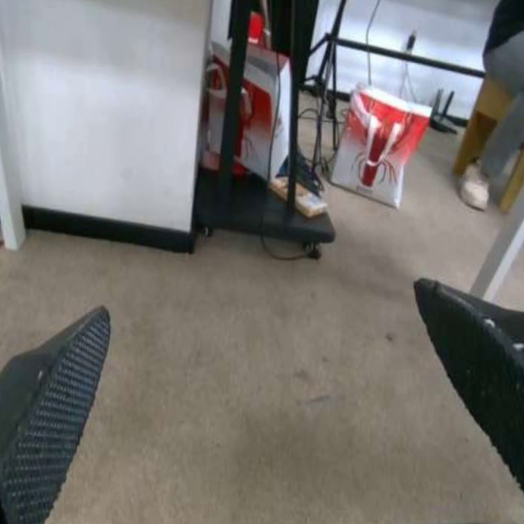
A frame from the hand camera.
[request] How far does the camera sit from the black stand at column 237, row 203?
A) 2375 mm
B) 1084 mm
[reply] B
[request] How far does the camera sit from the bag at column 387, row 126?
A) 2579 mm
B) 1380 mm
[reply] B
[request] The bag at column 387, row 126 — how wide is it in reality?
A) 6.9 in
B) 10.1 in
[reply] B
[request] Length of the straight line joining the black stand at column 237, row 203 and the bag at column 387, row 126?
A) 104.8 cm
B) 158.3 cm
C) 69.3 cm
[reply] C
